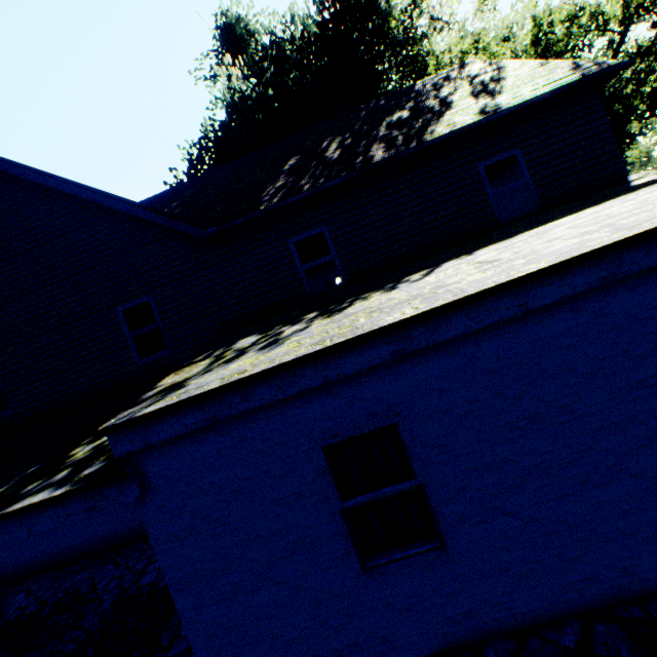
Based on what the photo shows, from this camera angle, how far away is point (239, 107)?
15.7 meters

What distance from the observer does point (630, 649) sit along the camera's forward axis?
2938 millimetres

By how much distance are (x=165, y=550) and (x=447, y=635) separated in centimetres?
317

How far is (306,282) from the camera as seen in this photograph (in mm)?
8492

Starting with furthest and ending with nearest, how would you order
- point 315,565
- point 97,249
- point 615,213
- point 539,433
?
point 97,249 → point 615,213 → point 315,565 → point 539,433

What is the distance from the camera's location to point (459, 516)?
3.41 m

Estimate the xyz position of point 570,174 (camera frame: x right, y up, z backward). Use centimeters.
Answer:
(579, 370, -787)

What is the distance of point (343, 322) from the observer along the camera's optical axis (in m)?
4.05

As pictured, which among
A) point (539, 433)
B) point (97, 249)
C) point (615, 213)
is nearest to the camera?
point (539, 433)

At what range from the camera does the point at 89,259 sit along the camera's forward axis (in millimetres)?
8883

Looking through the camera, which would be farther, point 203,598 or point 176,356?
point 176,356

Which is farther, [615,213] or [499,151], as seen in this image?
[499,151]

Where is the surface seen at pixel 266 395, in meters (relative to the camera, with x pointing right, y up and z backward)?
(-0.65, -0.71, -3.46)

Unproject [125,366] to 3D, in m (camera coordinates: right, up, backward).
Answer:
(-5.50, -1.04, -8.91)

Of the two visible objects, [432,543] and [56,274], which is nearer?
[432,543]

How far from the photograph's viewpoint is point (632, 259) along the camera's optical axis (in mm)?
3131

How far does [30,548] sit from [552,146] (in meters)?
17.5

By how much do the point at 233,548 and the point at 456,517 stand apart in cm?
242

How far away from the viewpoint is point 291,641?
142 inches

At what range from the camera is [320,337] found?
3770mm

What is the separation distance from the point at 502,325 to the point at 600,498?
198 centimetres

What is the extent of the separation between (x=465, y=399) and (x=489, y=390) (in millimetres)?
252

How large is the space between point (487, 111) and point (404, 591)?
31.8ft
